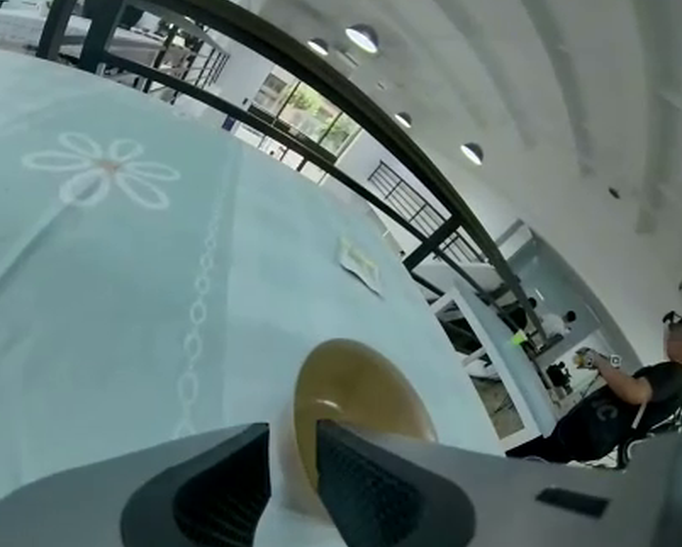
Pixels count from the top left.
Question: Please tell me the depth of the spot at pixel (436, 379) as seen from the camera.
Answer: 32.7 cm.

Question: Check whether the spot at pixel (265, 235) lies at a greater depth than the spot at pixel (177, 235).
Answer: Yes.

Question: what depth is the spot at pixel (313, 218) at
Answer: 42.6 cm.

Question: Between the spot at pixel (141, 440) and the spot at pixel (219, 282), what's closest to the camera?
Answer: The spot at pixel (141, 440).

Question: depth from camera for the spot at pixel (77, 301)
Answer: 9.2 cm.

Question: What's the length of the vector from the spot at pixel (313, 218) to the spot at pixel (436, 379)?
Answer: 31.0 cm.

